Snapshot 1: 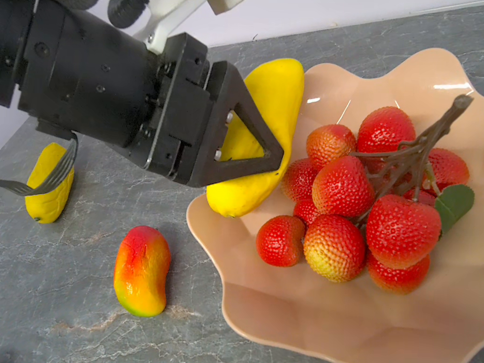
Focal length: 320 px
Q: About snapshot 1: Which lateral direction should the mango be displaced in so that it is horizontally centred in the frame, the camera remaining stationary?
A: right
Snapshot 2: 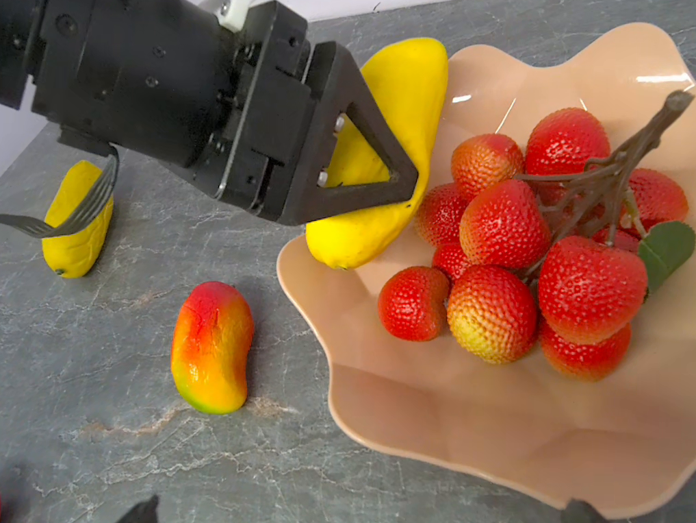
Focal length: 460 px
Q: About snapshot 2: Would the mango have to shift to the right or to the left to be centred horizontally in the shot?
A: right
